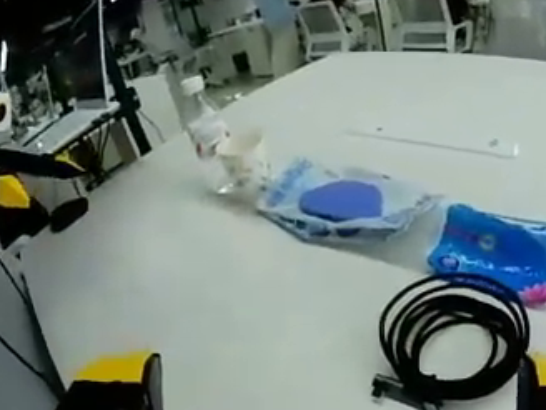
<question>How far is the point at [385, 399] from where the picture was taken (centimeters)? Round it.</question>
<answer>About 22 centimeters</answer>
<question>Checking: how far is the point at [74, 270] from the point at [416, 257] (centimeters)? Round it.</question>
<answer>About 49 centimeters</answer>
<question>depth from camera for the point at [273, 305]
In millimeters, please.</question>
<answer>About 327 millimeters</answer>
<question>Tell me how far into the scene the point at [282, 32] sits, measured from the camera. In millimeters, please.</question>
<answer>About 3486 millimeters</answer>
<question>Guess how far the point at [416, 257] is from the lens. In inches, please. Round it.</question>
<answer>About 13 inches</answer>
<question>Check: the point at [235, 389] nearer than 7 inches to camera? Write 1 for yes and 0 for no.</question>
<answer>0</answer>
